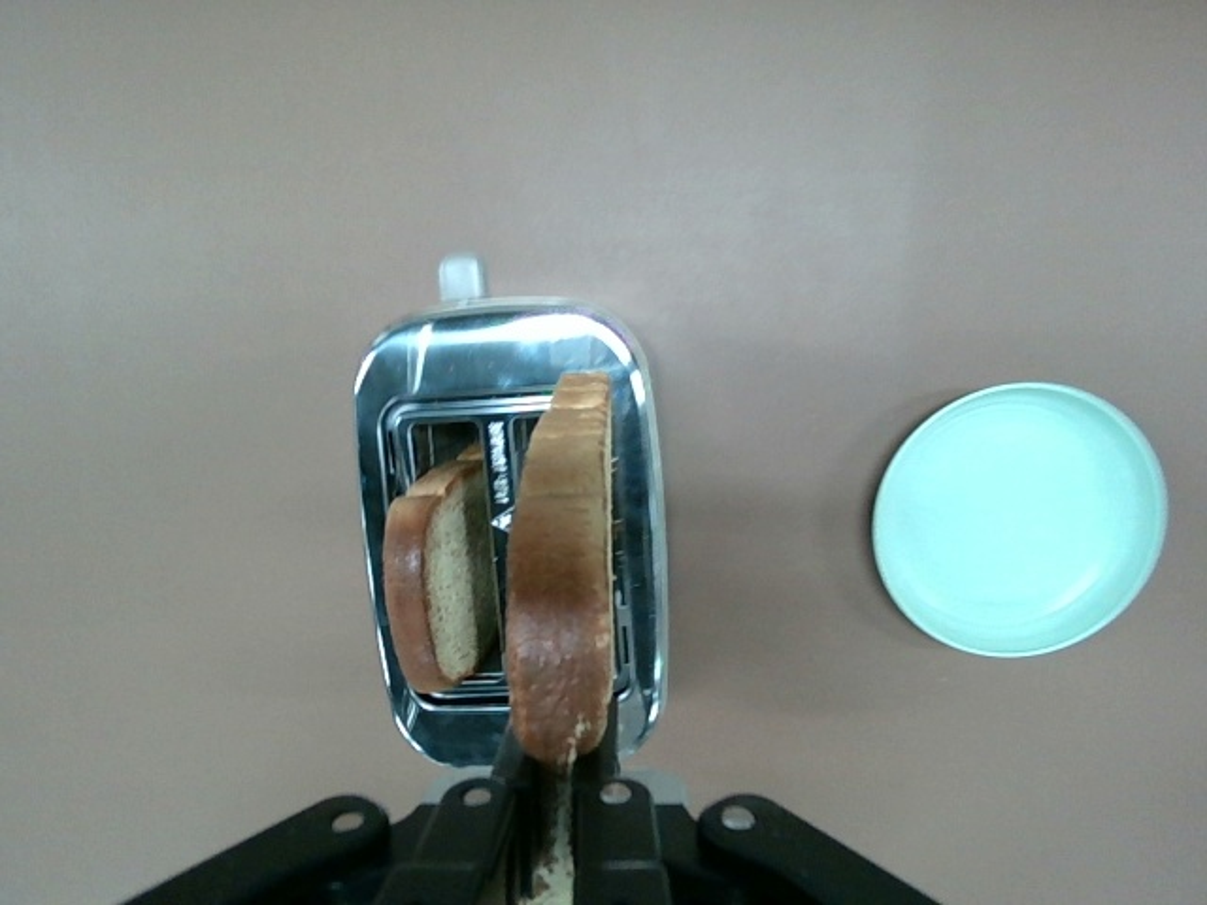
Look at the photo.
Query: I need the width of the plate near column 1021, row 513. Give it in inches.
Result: 7.8 inches.
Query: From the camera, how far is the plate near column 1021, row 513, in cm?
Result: 52.3 centimetres.
